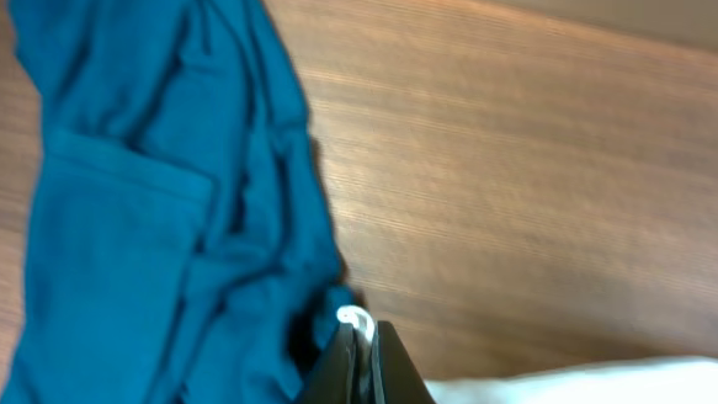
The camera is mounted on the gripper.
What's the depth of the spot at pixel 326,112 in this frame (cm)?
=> Approximately 30.0 cm.
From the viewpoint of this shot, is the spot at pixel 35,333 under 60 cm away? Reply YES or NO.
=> YES
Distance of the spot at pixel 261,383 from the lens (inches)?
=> About 8.8 in.
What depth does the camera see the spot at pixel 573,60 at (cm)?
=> 29.4 cm or so.
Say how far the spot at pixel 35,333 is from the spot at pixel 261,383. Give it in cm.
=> ~16.1 cm
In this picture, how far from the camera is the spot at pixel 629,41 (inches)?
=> The depth is 11.6 in.
